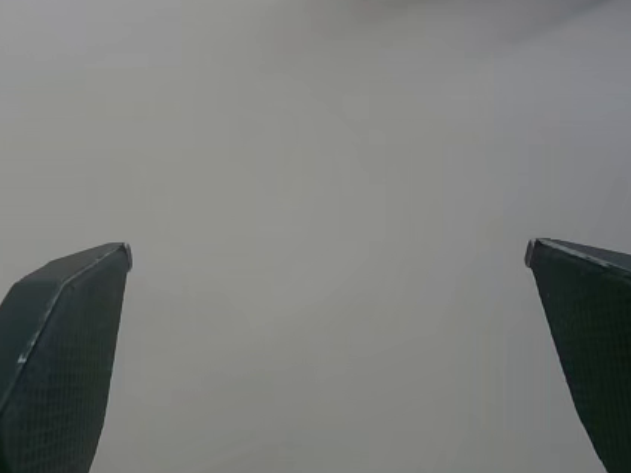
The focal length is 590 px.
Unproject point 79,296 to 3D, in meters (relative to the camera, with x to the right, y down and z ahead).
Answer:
(-0.031, 0.008, 0.075)

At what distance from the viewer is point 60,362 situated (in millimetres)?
67

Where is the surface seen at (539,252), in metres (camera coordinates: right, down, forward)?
(0.037, 0.003, 0.102)

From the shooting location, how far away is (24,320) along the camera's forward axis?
6.5cm

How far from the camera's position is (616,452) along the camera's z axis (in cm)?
8.0

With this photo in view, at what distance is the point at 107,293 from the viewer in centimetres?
8.6

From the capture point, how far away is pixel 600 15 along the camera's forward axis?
0.320 meters

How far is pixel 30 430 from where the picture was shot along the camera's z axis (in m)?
0.059

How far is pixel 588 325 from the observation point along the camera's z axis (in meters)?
0.086

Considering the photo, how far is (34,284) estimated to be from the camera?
72 millimetres

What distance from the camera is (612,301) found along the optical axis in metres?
0.081
